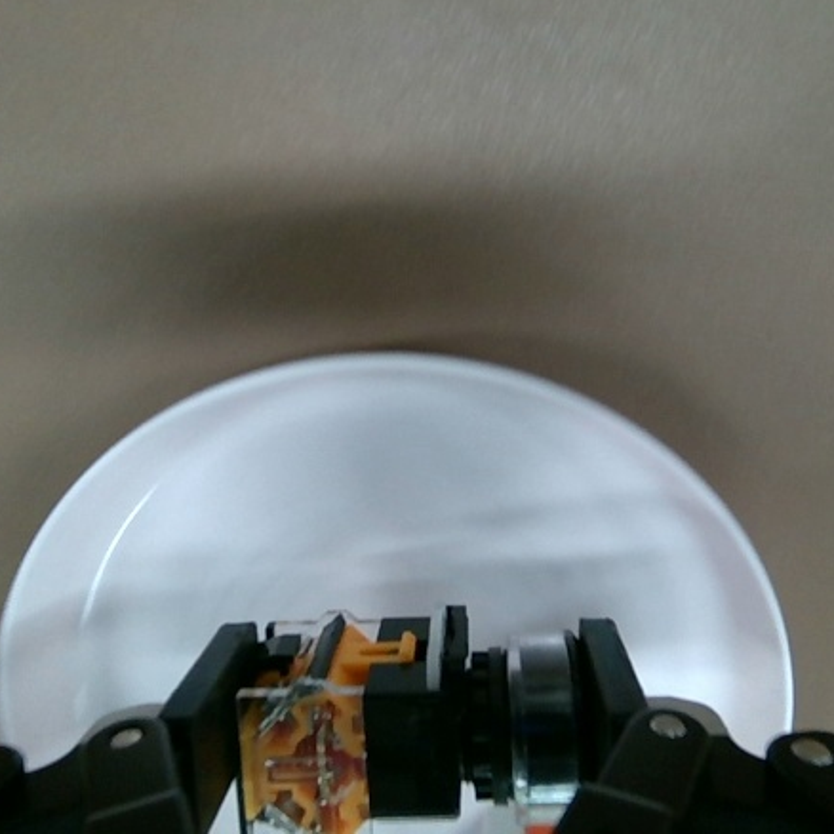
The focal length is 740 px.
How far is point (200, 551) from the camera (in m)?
0.173
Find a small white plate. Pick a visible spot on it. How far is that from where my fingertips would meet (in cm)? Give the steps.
Where the fingertips would meet: pixel (416, 648), depth ~ 16.4 cm
Small white plate: pixel (391, 482), depth ~ 17.0 cm
Forward = object depth - fingertip depth = 17.0 - 16.4 = 0.6 cm
Right of the fingertips ~ -0.6 cm
Down from the fingertips ~ -3.6 cm
Distance = sqrt(forward**2 + right**2 + down**2) = sqrt(0.6**2 + (-0.6)**2 + (-3.6)**2) = 3.7 cm
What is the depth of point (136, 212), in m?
0.159
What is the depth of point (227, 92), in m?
0.152
